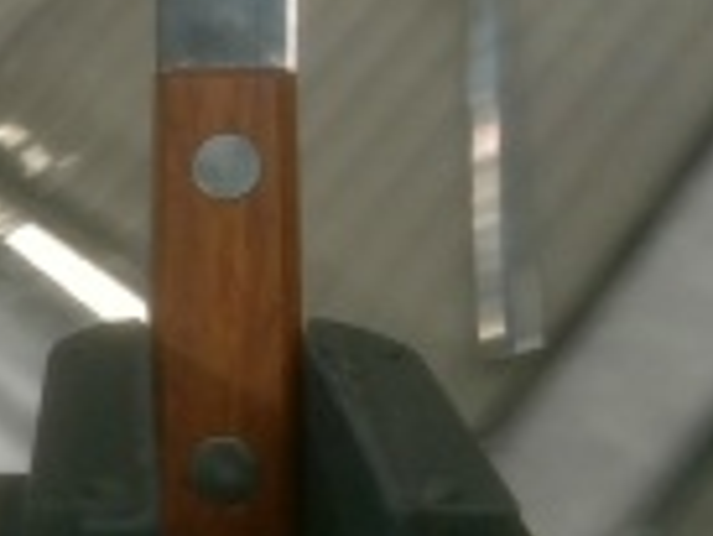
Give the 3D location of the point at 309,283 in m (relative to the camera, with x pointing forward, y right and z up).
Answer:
(0.244, -0.011, -0.003)

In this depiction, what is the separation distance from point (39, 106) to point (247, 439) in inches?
7.73

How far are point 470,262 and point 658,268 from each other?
0.123 ft

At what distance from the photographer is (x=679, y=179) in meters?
0.259

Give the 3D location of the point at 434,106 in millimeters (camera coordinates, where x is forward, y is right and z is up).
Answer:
(265, 16, 36)

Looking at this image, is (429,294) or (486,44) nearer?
(429,294)

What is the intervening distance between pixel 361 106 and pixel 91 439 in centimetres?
19.6

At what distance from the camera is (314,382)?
0.278ft

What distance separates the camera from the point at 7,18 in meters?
0.271

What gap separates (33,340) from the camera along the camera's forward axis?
0.235 metres

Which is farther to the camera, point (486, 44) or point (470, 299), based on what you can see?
point (486, 44)

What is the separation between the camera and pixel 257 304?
0.084 m

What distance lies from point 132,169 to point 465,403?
8.9 centimetres

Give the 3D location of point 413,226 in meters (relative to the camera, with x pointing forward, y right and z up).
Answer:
(0.251, 0.011, 0.009)

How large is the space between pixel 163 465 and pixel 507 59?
20.5cm

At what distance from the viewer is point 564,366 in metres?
0.239

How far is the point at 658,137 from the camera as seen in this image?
264 mm

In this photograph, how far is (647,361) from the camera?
24.0cm

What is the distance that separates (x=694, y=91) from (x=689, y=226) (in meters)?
0.034

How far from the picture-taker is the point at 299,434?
8.5cm

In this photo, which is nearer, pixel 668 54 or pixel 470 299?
pixel 470 299
